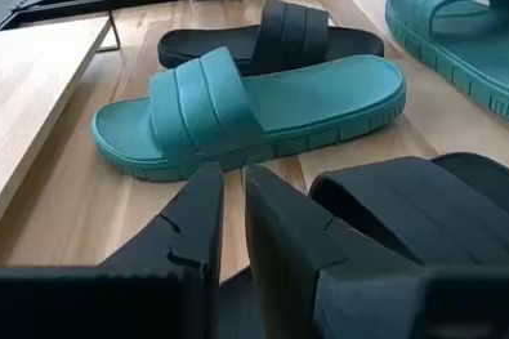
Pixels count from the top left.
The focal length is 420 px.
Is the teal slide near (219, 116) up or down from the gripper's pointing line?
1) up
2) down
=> 2
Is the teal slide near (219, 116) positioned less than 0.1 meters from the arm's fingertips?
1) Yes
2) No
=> 2
